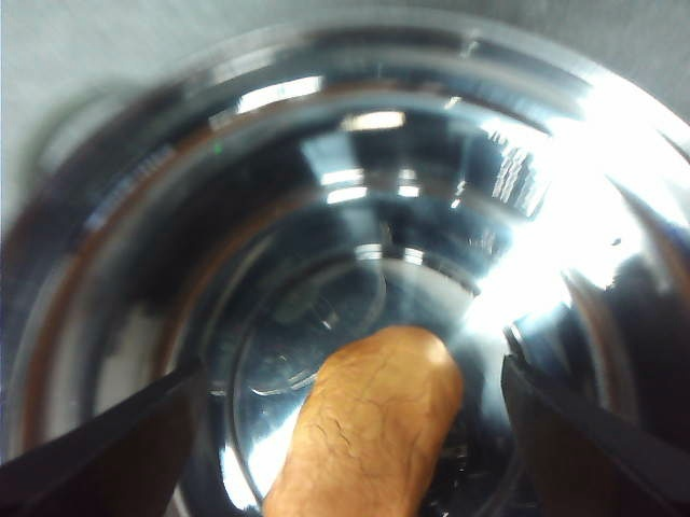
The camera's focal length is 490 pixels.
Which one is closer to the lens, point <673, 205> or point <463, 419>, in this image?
point <673, 205>
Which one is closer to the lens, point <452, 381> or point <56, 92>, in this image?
point <452, 381>
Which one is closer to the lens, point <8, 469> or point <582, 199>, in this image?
point <8, 469>
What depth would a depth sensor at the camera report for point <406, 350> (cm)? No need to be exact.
approximately 16 cm
